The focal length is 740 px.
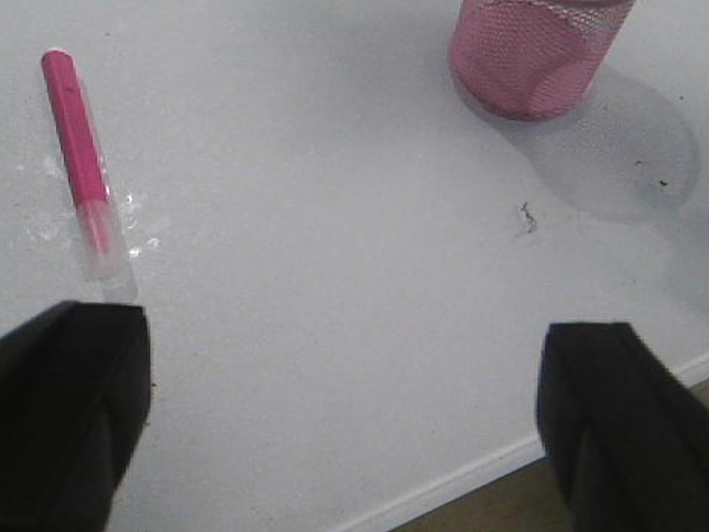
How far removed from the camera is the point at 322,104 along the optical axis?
39.2 centimetres

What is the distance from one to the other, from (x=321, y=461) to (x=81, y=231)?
0.513 feet

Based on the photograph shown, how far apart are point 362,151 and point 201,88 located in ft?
0.307

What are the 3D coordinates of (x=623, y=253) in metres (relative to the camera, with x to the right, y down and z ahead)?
(0.132, -0.007, 0.368)

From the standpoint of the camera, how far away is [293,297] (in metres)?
0.353

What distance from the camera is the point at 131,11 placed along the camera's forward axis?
409 mm

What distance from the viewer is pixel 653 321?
1.168 ft

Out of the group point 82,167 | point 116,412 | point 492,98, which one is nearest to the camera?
point 116,412

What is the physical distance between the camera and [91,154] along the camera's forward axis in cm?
36.6

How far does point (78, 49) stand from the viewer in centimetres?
39.8

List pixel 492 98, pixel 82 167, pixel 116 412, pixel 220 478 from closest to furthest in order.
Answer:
pixel 116 412, pixel 220 478, pixel 82 167, pixel 492 98

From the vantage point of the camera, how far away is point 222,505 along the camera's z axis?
32.0cm

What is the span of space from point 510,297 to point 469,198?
0.054 m

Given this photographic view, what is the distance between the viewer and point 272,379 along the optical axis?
339mm

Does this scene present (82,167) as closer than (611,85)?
Yes

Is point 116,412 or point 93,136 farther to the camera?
point 93,136

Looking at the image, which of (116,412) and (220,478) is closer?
(116,412)

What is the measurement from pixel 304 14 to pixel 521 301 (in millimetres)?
201

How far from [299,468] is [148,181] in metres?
0.157

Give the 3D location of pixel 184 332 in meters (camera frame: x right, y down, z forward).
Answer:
(-0.077, 0.030, 0.345)

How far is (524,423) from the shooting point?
0.337 meters

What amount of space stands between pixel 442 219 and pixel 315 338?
87 mm

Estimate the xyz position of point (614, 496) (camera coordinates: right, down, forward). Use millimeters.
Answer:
(28, 24, 83)
